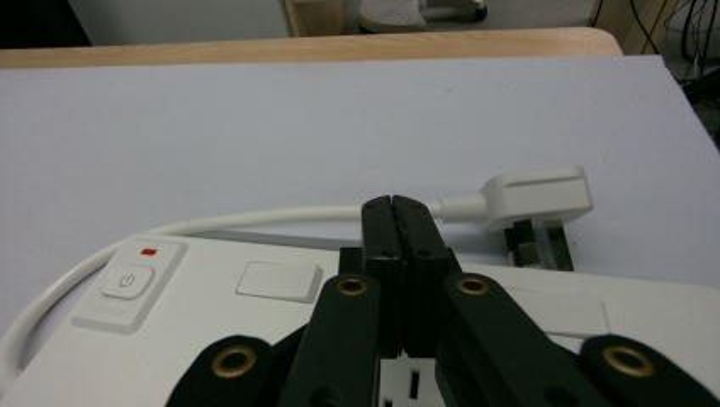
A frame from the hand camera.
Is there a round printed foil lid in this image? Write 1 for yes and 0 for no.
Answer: 0
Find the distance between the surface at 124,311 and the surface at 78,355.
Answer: Roughly 0.7 inches.
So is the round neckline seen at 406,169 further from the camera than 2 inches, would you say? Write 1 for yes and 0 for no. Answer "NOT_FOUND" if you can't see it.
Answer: NOT_FOUND
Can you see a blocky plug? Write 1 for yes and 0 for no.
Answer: 1
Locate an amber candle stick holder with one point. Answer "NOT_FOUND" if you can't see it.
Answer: NOT_FOUND
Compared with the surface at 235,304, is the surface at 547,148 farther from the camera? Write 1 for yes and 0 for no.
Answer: 1
